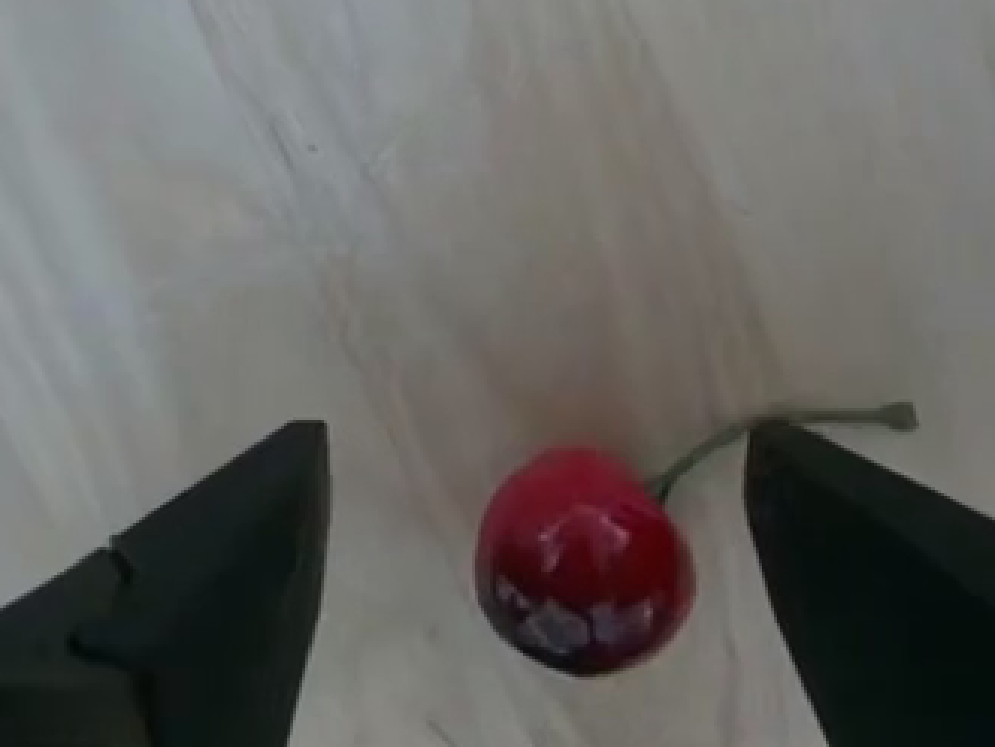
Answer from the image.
If a vertical line swept across the image from right to left, which would it hit last: the thin stem located at (854, 415) or the small red cherry located at (585, 564)?
the small red cherry
When shrinking the frame from the left edge only, which survives the crop longest, the small red cherry located at (585, 564) or the thin stem located at (854, 415)?
the thin stem
In pixel coordinates with the origin at the top-left and y increasing downward, which has the larger y value: the thin stem located at (854, 415) or the small red cherry located at (585, 564)?
the small red cherry
If paint floods the photo upward from the bottom, does the thin stem located at (854, 415) stay clear of it longer than the small red cherry located at (585, 564)?
yes
